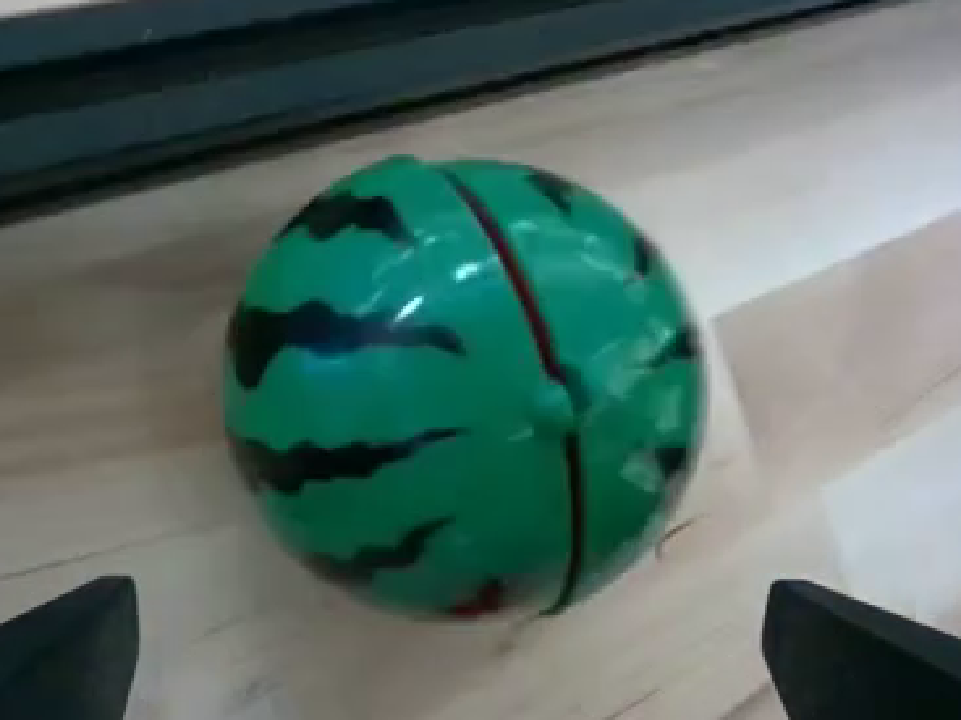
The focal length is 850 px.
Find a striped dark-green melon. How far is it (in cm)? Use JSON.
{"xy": [467, 380], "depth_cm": 9.1}
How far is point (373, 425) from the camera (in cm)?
9.2
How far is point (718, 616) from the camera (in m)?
0.173
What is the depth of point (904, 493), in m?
0.198
